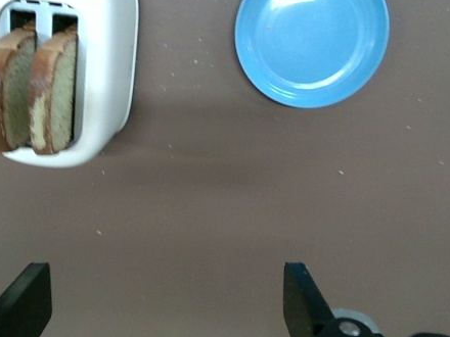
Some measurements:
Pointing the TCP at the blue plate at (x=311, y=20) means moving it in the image up.
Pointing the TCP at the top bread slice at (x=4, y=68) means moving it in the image up.
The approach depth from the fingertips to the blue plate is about 38.0 centimeters.
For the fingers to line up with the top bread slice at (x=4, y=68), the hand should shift 14.7 centimeters to the left.
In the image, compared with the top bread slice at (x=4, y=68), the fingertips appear lower.
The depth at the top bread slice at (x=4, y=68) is 32.6 centimeters.
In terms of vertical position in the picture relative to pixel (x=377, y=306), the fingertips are further up.
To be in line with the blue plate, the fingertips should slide 16.7 centimeters to the right.
